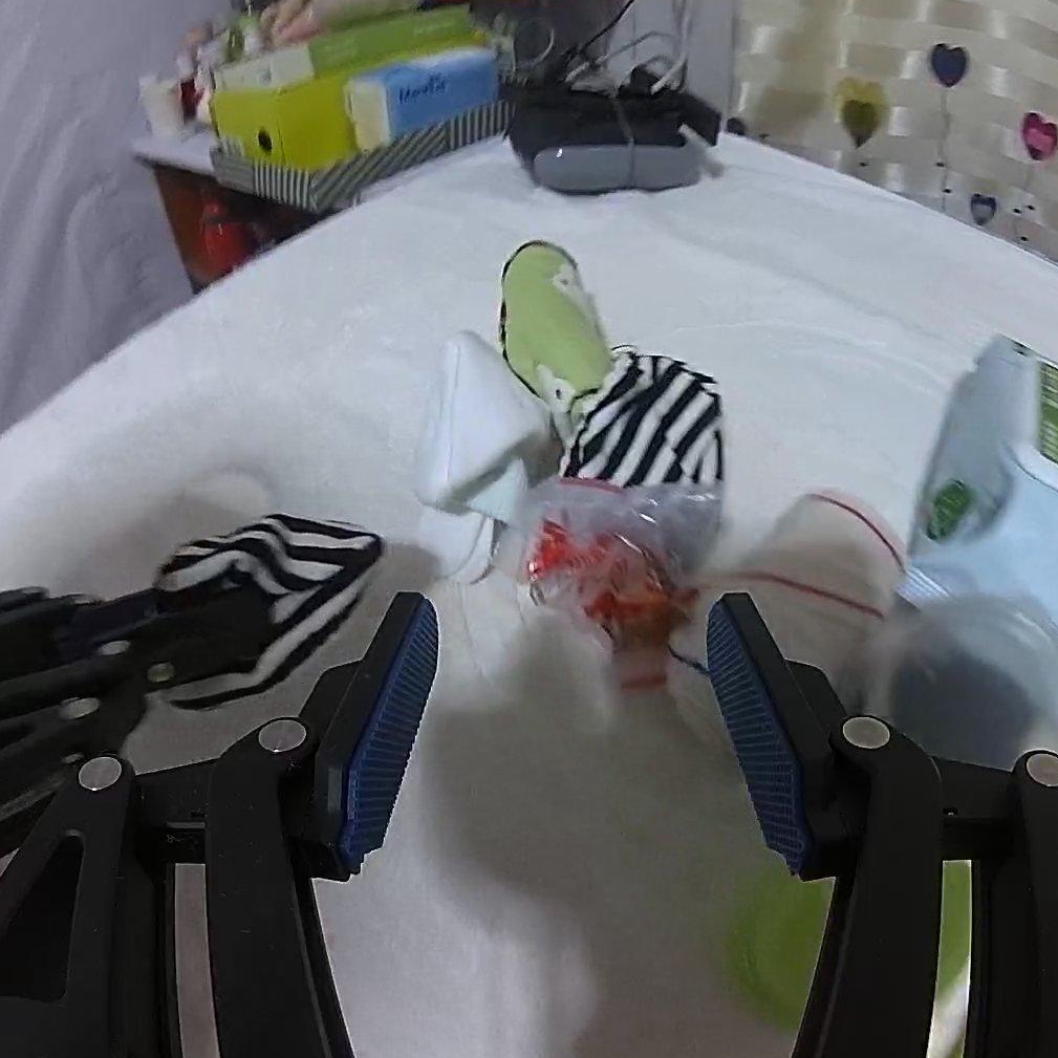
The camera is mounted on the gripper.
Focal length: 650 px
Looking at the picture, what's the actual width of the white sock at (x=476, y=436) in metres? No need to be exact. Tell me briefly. That'd be about 0.04 metres.
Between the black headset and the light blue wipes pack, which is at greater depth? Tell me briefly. I'd go with the black headset.
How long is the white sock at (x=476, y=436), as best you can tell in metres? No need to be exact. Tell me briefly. Around 0.08 metres, longest side.
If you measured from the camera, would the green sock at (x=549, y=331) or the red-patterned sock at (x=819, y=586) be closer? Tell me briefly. the red-patterned sock
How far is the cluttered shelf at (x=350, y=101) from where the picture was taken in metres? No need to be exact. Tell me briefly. Somewhere near 0.51 metres.
